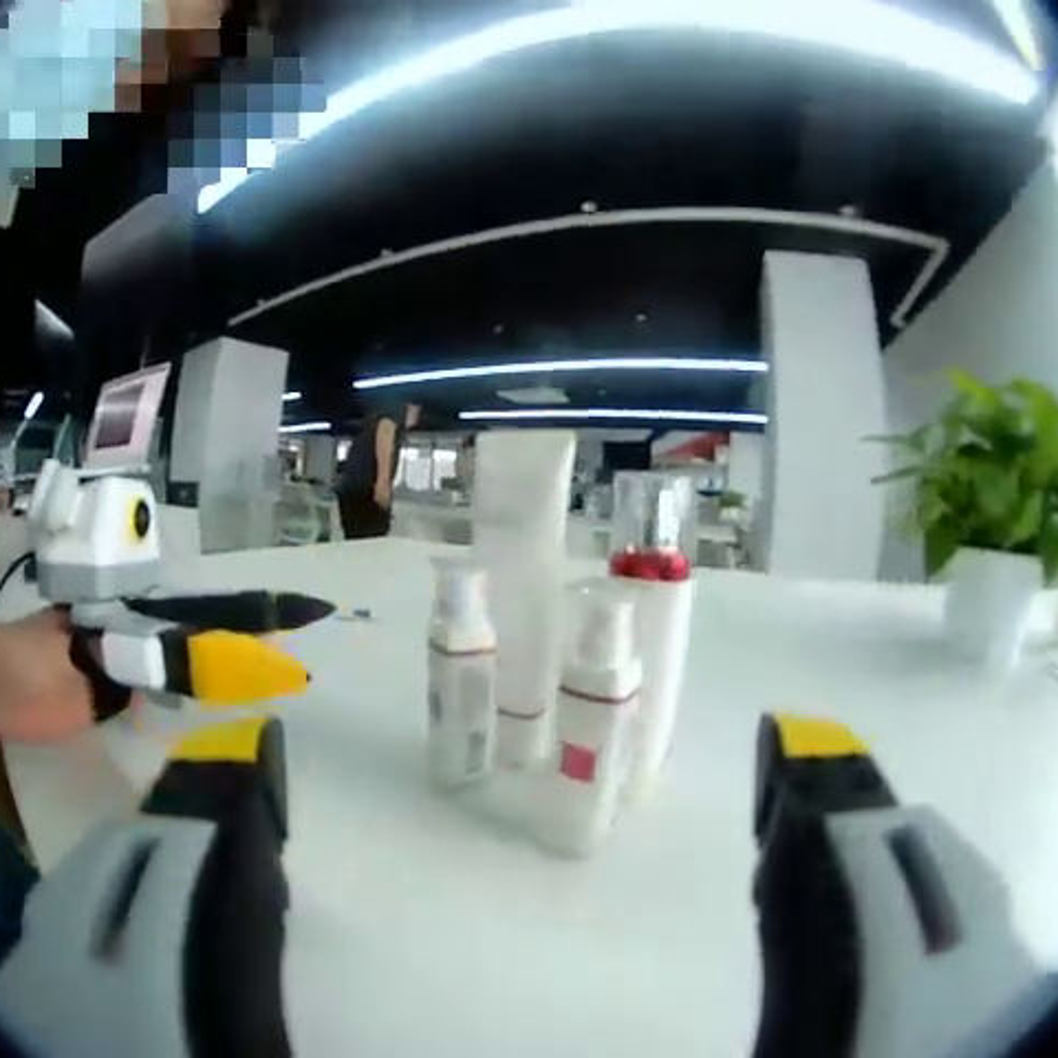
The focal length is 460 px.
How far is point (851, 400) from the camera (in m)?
2.191
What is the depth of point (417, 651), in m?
0.443
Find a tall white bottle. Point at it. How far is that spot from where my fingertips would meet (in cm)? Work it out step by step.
Where the fingertips would meet: at (554, 710), depth ≈ 12.8 cm
Tall white bottle: at (461, 629), depth ≈ 20.1 cm
Ahead = object depth - fingertip depth = 20.1 - 12.8 = 7.3 cm
Right of the fingertips ≈ -3.6 cm
Down from the fingertips ≈ -0.7 cm
Distance = √(ahead² + right² + down²) = √(7.3² + (-3.6)² + (-0.7)²) = 8.2 cm
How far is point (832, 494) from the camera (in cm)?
227.2
